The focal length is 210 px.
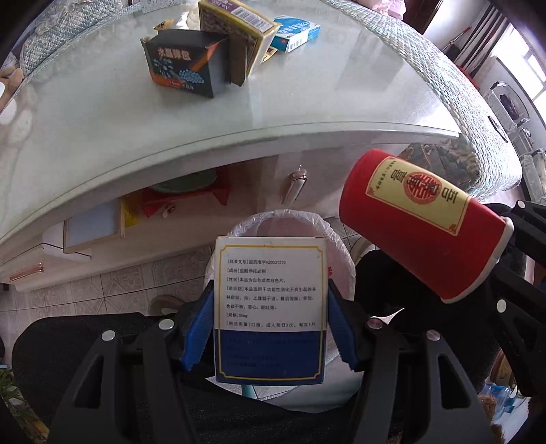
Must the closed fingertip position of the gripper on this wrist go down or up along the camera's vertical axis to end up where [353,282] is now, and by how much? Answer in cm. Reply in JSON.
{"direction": "down", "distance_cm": 5.7}

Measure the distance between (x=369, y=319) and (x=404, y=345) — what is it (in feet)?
0.067

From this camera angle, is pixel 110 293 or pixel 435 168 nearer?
pixel 435 168

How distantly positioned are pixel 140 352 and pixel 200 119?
0.153 metres

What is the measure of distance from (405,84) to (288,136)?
22.3 cm

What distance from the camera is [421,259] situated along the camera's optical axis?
7.2 centimetres

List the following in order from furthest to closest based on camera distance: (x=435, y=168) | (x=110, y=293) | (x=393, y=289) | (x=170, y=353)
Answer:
(x=110, y=293) > (x=435, y=168) > (x=393, y=289) > (x=170, y=353)

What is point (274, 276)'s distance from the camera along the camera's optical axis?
106 millimetres

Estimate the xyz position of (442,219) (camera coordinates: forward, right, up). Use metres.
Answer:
(0.063, 0.068, 0.004)

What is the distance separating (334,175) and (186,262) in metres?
0.448

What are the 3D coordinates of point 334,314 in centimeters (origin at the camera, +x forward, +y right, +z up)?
(9.3, 3.1, -4.1)

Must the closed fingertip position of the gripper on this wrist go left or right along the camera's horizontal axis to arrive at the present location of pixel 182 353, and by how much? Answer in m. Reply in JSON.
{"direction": "left", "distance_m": 0.033}

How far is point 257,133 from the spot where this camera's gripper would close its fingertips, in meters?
0.107

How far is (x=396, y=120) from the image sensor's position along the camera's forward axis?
166 mm

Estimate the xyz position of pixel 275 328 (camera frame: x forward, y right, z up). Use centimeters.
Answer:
(9.9, 0.2, -5.1)

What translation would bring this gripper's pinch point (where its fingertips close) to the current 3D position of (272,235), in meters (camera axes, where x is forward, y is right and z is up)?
(0.293, 0.003, 0.023)

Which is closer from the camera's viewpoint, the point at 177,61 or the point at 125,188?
the point at 177,61

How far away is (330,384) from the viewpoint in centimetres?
26.3

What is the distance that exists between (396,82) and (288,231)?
324 mm

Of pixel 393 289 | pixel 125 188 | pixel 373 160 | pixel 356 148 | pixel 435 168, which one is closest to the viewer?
pixel 373 160

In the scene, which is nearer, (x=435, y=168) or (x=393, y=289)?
(x=393, y=289)

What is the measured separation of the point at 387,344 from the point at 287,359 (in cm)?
5.4

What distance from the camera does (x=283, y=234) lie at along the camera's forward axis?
42.6 centimetres

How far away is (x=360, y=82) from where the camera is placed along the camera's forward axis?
173mm

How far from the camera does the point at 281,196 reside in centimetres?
38.0

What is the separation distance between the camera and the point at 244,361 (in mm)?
94

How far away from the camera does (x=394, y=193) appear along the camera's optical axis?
82mm
